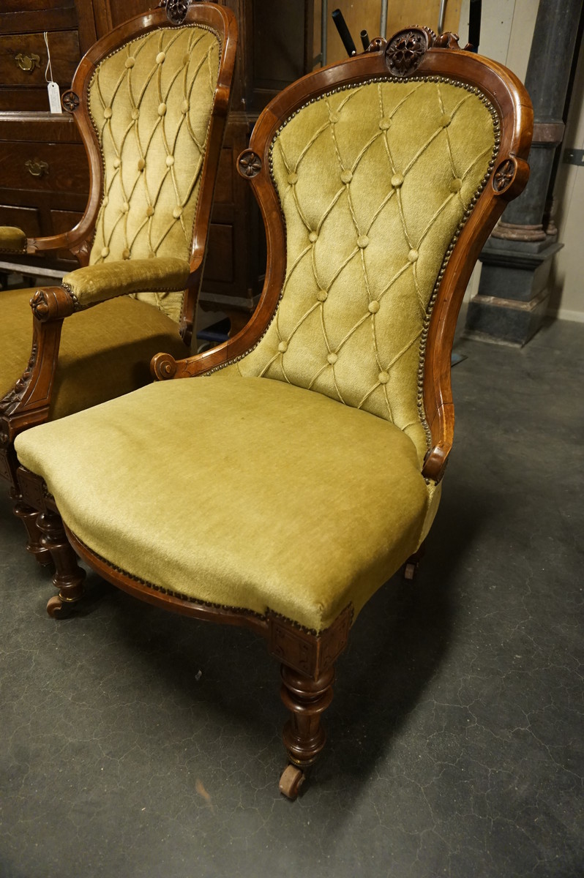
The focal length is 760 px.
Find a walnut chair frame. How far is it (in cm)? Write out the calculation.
Location: (435, 370)
Opposite edges: (282, 792), (451, 39)
Span in pixels = sqrt((451 - 282)**2 + (792 - 39)**2) = 772 px
Physical span ~ 105.0 cm
Distance = focal length * physical span / span in pixels = 760 * 105.0 / 772 = 103.4 cm
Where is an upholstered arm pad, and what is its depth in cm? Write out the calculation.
Location: (126, 278)
Opposite edges: (64, 286), (189, 271)
Span in pixels = sqrt((189 - 64)**2 + (286 - 271)**2) = 126 px
Physical span ~ 20.5 cm
Distance = focal length * physical span / span in pixels = 760 * 20.5 / 126 = 123.7 cm
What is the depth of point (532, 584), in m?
1.343
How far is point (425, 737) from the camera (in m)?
1.064
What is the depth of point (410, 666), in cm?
117.8
